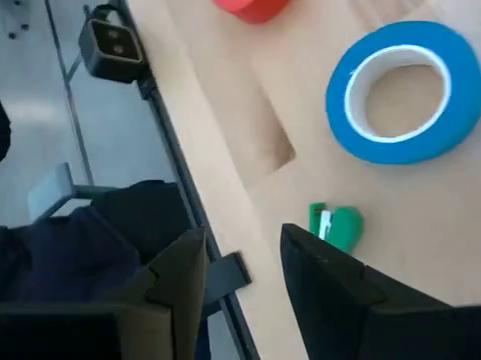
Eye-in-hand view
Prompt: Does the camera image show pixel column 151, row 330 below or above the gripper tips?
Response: below

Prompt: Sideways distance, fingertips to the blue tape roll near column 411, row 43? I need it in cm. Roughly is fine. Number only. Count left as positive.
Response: -7

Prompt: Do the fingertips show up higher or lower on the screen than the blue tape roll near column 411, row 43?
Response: lower

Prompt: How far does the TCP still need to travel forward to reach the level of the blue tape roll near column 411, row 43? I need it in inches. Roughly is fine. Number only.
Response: 2

